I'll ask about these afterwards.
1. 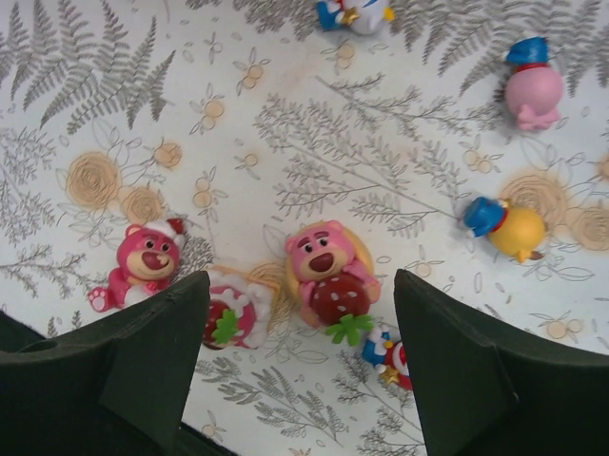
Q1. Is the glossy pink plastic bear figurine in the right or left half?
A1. Right.

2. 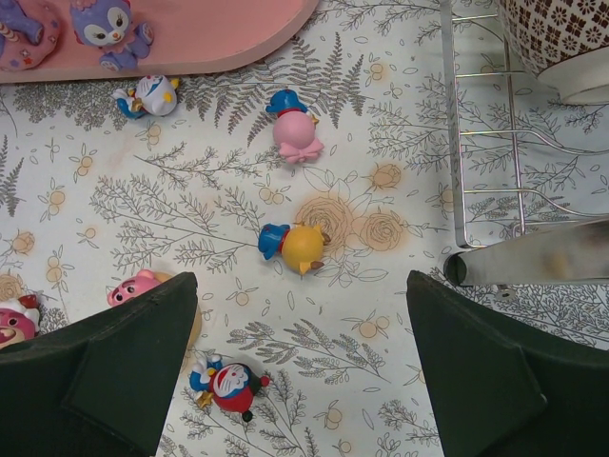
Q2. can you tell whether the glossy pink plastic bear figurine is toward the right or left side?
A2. Left.

